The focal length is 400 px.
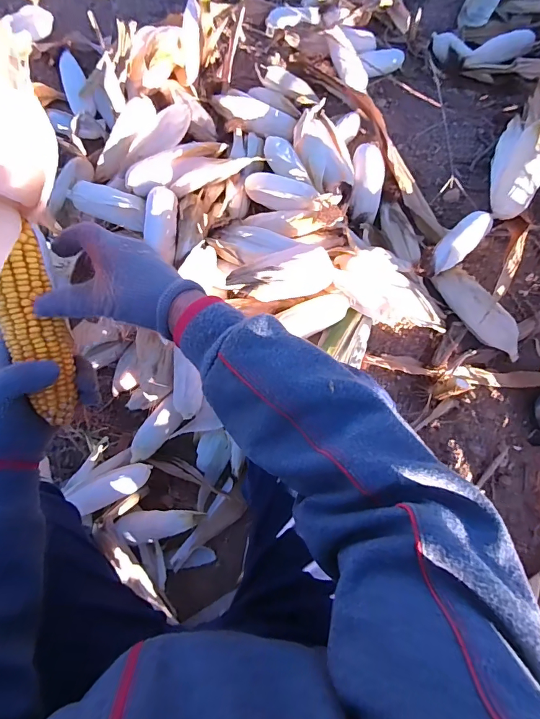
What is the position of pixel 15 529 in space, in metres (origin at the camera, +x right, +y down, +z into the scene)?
(-0.207, 0.138, 0.326)

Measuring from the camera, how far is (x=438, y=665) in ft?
0.555

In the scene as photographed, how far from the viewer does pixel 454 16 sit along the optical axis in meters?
1.045

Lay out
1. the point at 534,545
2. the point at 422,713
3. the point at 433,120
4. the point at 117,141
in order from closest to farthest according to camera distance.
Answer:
the point at 422,713 < the point at 534,545 < the point at 117,141 < the point at 433,120

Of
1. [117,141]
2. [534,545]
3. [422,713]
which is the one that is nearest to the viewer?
[422,713]

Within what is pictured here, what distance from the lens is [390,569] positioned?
0.207 metres

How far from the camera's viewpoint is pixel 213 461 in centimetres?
73.7

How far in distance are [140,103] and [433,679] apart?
0.976 m

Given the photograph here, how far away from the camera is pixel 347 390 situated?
270 mm

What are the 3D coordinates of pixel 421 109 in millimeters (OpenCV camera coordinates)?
(356, -588, 935)

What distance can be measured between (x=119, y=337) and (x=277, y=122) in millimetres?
555

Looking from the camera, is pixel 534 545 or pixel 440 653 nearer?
pixel 440 653

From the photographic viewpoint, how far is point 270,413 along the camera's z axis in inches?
10.69

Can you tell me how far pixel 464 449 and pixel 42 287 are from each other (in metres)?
0.716

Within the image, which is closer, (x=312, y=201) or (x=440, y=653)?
(x=440, y=653)

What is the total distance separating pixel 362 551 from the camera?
8.54 inches

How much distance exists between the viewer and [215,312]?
0.301 m

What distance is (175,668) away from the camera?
0.787ft

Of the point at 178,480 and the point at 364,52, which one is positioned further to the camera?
the point at 364,52

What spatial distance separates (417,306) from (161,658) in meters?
0.682

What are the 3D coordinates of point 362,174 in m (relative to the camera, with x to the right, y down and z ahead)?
(0.190, -0.383, 0.823)

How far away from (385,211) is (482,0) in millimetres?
731

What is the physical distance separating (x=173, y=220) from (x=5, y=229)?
0.525m
